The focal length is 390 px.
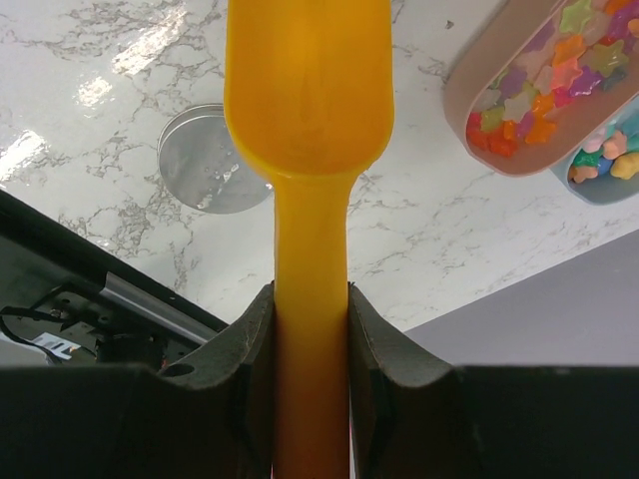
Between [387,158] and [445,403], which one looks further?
[387,158]

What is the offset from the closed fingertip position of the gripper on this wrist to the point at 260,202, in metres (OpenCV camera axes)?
(-0.043, -0.050, 0.153)

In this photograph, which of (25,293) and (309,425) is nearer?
(309,425)

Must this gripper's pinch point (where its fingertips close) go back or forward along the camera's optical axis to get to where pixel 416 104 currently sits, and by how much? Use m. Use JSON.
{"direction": "forward", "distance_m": 0.128}

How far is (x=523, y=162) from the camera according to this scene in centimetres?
29.1

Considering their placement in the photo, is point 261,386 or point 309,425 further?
point 309,425

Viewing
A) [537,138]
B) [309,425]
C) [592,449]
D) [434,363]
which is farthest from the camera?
[537,138]

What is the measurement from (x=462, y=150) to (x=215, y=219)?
0.210 metres

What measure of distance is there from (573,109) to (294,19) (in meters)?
0.253

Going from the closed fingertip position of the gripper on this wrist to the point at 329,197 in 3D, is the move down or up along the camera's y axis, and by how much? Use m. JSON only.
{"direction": "up", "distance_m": 0.033}

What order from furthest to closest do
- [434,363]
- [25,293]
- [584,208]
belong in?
[584,208], [25,293], [434,363]

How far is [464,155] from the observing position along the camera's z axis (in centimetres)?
32.0

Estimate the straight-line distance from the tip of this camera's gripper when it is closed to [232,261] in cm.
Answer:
22.8

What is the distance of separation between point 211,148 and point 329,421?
0.673 ft

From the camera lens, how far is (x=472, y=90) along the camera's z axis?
0.238 metres

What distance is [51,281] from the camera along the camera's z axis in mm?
338

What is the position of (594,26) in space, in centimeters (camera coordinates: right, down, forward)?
(17.5, -13.6, 24.5)

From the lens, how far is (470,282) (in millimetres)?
459

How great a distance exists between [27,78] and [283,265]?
0.708ft

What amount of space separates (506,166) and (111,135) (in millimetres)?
277

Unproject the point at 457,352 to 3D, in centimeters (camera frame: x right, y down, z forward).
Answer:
(19.2, 15.4, 53.4)

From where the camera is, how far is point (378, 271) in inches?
16.26

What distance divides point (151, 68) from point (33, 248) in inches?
7.42

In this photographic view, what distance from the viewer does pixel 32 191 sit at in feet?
0.900

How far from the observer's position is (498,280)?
46.8cm

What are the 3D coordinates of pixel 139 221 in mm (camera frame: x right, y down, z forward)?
(-143, -16, 311)

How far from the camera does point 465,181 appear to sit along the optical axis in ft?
1.115
